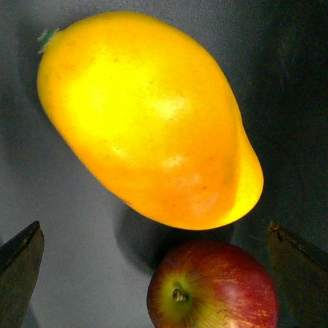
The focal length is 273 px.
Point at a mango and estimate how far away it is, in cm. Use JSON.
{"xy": [147, 115], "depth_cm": 8.2}
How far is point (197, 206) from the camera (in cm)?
10.4
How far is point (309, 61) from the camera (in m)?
0.151
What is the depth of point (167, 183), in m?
0.095
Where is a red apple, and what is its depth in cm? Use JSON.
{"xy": [212, 287], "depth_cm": 13.4}
